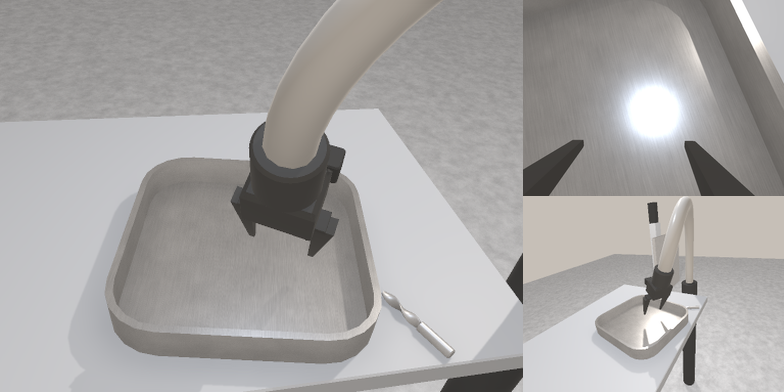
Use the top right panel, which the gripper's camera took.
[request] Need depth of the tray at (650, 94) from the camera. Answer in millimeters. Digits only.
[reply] 151
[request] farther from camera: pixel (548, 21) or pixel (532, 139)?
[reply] pixel (548, 21)
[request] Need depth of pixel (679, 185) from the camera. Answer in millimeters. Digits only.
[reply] 134
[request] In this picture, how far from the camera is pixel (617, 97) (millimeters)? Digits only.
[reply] 152
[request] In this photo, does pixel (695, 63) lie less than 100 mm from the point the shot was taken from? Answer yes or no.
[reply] No
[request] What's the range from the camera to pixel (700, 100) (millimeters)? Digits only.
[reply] 147
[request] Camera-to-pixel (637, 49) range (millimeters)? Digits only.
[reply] 160
